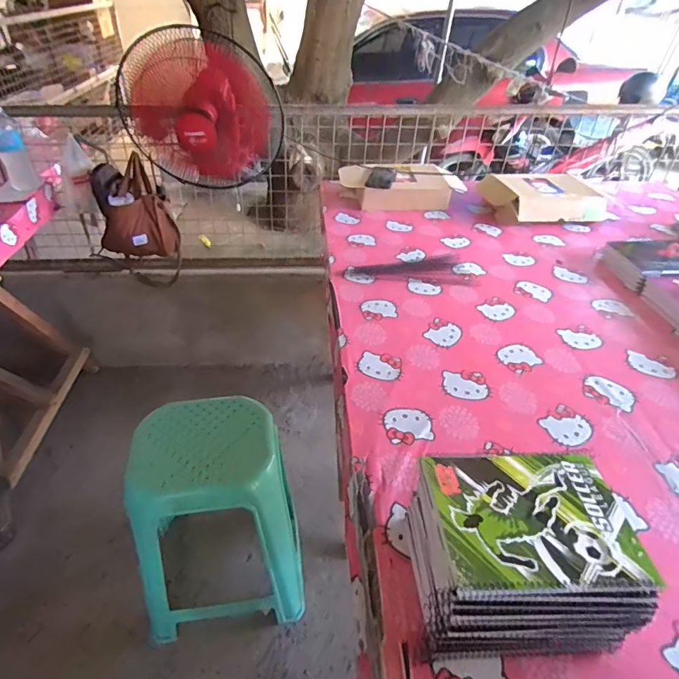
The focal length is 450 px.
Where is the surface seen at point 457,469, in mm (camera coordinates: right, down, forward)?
(134, 149, 537)

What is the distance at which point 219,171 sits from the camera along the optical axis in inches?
61.25

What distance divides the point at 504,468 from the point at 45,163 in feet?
5.710

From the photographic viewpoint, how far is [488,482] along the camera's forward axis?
0.526 m

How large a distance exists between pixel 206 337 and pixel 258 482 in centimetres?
108.1

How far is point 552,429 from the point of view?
76.3 centimetres

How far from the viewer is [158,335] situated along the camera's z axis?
6.178ft

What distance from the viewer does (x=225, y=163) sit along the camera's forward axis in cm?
153.6

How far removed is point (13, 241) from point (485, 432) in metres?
1.375

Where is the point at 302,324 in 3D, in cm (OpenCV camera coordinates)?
(-17.1, -7.1, 203.6)

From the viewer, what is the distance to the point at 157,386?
196.1 centimetres

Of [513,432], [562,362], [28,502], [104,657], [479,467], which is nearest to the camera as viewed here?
[479,467]

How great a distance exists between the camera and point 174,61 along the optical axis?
1.147 meters

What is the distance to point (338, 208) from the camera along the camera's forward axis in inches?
54.45

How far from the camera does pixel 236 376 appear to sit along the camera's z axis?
2040 millimetres

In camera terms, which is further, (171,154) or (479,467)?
(171,154)

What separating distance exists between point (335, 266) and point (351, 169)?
474 mm

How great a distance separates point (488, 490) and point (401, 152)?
1360 mm

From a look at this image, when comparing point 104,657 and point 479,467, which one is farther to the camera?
point 104,657

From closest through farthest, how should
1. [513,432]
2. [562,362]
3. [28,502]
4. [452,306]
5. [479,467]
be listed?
1. [479,467]
2. [513,432]
3. [562,362]
4. [452,306]
5. [28,502]

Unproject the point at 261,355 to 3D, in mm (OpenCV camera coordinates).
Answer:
(-363, 68, 2065)

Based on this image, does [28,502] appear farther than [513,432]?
Yes

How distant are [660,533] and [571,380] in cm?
28.4
